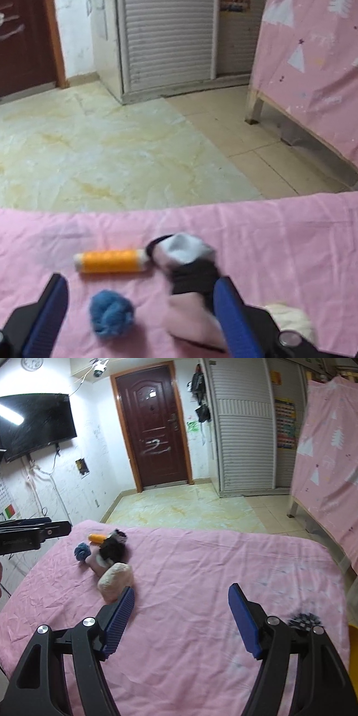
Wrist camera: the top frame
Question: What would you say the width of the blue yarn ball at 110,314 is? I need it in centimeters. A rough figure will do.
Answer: About 3 cm

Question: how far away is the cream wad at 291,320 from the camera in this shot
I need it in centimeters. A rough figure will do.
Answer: About 16 cm

